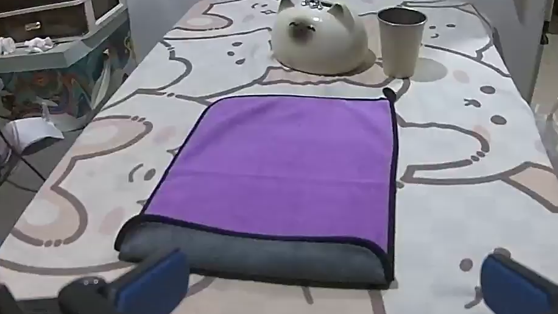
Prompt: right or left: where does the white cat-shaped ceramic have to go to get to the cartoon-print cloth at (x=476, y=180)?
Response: right

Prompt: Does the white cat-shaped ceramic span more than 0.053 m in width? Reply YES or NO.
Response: YES

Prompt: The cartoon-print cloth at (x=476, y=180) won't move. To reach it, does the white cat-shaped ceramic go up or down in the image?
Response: down

